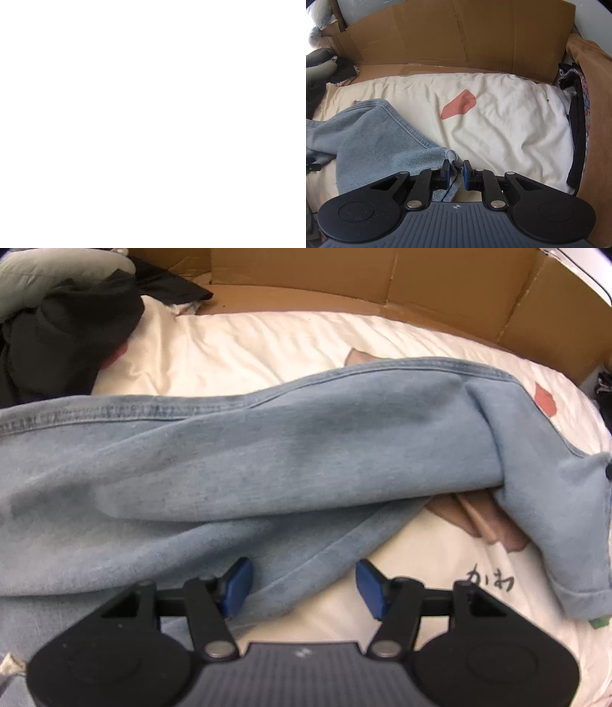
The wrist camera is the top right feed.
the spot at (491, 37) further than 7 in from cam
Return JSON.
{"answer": true}
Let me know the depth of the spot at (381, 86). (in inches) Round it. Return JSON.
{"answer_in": 14}
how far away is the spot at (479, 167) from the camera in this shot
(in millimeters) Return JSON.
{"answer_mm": 205}
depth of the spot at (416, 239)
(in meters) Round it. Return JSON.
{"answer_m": 0.04}
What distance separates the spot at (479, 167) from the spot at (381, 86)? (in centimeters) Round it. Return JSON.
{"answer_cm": 34}
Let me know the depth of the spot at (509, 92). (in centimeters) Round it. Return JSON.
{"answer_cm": 26}
